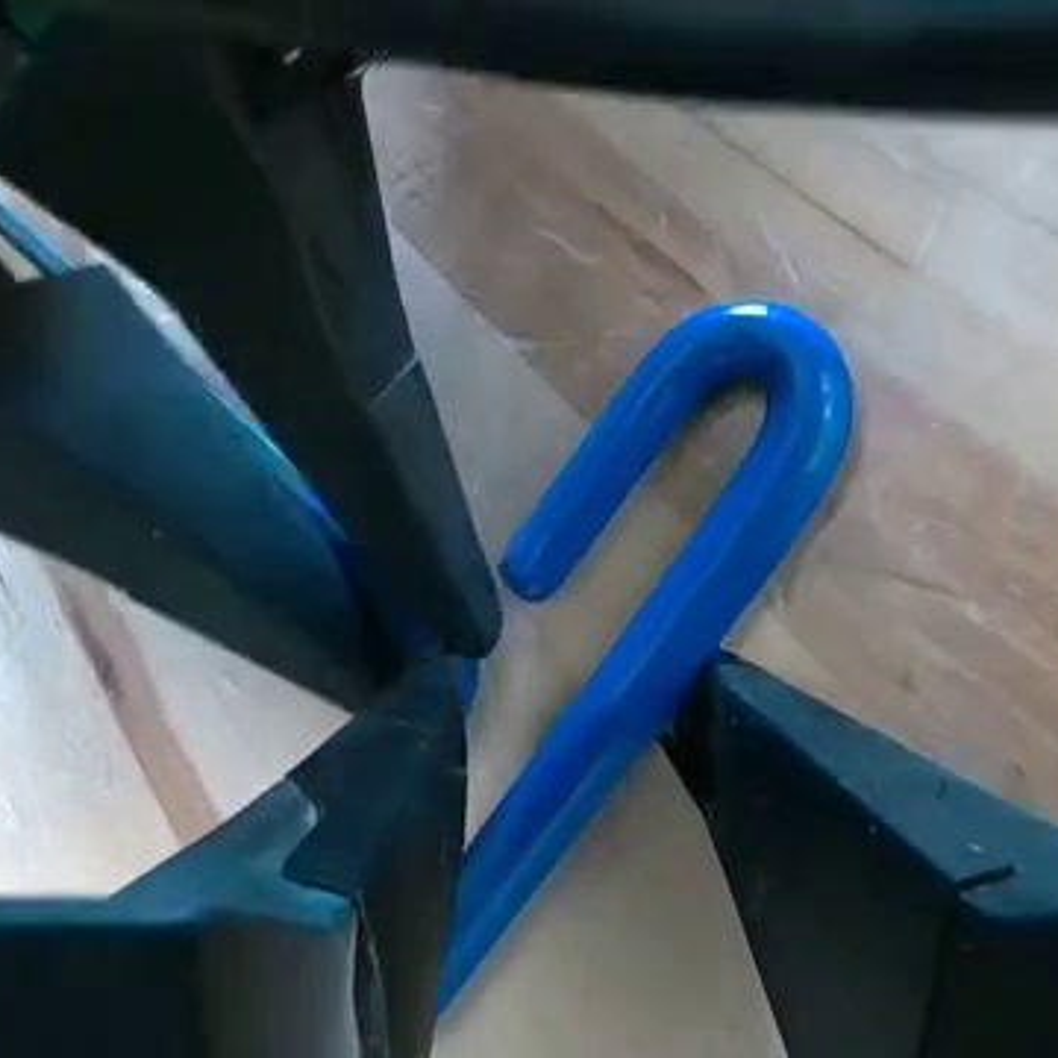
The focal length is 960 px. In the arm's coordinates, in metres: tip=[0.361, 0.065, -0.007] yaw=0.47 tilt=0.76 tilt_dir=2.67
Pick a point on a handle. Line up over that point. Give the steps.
Handle: at (648, 692)
Going straight down, the gripper lands at: (601, 696)
Error right in the image ≈ 0.005 m
Error up in the image ≈ 0.000 m
Image right, in the arm's axes = (cos(yaw), sin(yaw)) = (cos(0.47), sin(0.47)) = (0.892, 0.453)
Image up, in the arm's axes = (-sin(yaw), cos(yaw)) = (-0.453, 0.892)
Move = error right × image right + error up × image up = 0.005 × (0.892, 0.453) + 0.000 × (-0.453, 0.892) = (0.004, 0.002) m
Goal = tip + move = (0.361, 0.065) + (0.004, 0.002) = (0.365, 0.067) m
Length of the move = √(0.004² + 0.002²) = 0.004 m
Lined up before the move (within 0.02 m)? 0.004 < 0.02, so yes
